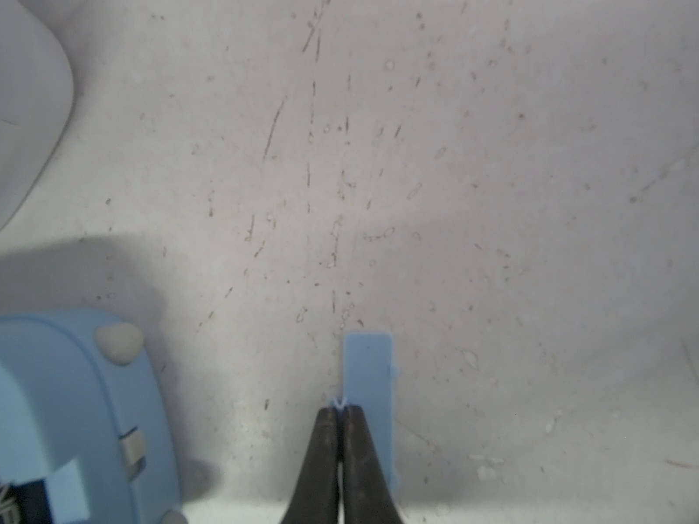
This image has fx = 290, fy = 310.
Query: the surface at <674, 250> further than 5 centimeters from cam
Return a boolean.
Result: True
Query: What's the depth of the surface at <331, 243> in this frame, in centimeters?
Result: It's about 10.1 centimeters away.
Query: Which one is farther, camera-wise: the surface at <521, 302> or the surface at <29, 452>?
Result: Probably the surface at <521, 302>.
